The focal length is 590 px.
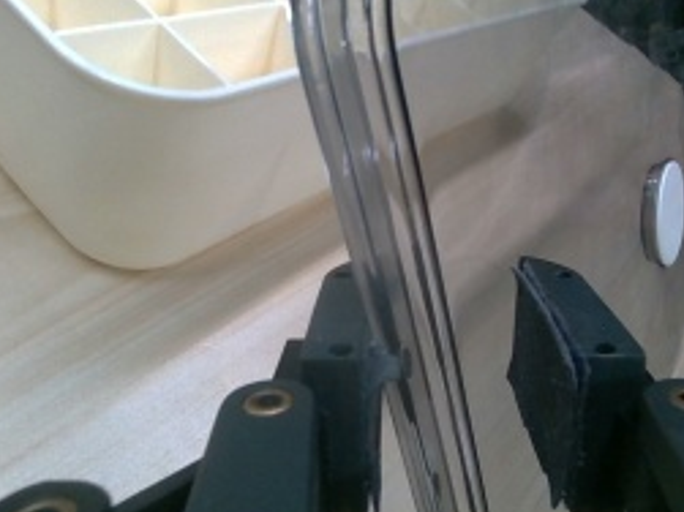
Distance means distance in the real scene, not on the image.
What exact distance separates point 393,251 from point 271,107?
0.099 m

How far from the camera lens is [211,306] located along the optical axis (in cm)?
19.7

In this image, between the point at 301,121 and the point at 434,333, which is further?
the point at 301,121

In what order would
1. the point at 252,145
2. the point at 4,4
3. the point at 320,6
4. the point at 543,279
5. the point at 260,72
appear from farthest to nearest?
the point at 260,72, the point at 252,145, the point at 4,4, the point at 543,279, the point at 320,6

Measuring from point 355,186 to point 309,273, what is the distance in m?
0.146

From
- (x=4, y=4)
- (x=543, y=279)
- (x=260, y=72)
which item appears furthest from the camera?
(x=260, y=72)

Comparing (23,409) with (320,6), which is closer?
(320,6)

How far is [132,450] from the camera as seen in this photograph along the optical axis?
16.0 cm

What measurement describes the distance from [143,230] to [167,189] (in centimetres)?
1.9

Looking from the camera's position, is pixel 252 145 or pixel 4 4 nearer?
pixel 4 4

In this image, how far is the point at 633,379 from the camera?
0.070 metres

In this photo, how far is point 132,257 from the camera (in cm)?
18.6

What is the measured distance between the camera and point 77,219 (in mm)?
178

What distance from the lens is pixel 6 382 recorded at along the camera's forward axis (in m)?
0.161

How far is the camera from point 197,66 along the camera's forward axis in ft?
0.657

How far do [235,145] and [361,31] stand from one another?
4.00 inches

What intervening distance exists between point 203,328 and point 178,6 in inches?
6.58

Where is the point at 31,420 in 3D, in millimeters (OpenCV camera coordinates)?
(-80, 43, 157)

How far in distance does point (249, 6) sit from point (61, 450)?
6.59 inches

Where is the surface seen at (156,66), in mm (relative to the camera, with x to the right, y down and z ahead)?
(-64, -66, 213)

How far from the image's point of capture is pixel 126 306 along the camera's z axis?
18.7cm

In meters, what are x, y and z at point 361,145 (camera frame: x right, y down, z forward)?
(0.003, -0.014, 0.073)

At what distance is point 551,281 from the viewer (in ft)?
0.306
